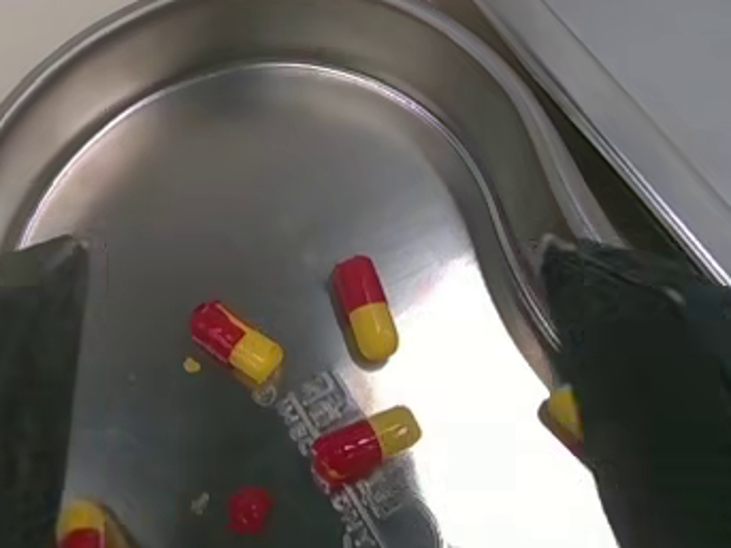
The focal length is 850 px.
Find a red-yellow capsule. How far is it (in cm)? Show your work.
Pixel: (350, 450)
Opposite edges: (316, 466), (418, 427)
Size in the image = sqrt((418 - 316)**2 + (466 - 427)**2) = 109 px
Real size ~ 1.8 cm
Depth = focal length * real size / size in the image = 850 * 1.8 / 109 = 14.0 cm
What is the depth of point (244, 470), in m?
0.139
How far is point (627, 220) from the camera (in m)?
0.138
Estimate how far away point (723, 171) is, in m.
0.163
